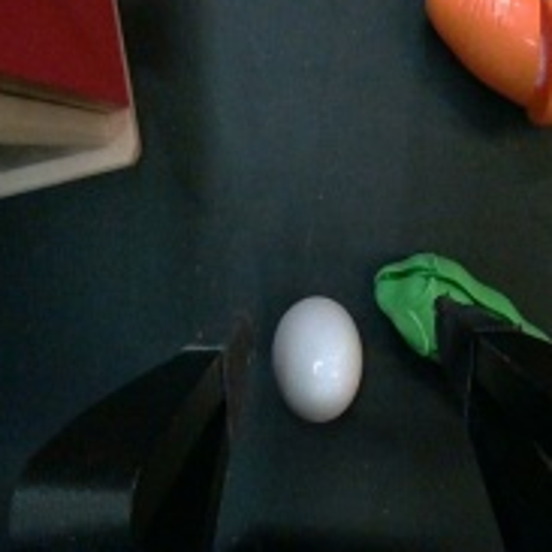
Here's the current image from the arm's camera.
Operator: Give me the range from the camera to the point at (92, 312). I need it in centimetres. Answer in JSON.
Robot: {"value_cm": 19.7}
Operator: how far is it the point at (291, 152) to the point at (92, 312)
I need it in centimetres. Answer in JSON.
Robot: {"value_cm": 9.3}
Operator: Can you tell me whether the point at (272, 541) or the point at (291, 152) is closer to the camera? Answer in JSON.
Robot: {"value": "point at (291, 152)"}
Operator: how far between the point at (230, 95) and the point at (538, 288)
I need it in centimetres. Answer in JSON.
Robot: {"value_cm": 13.8}
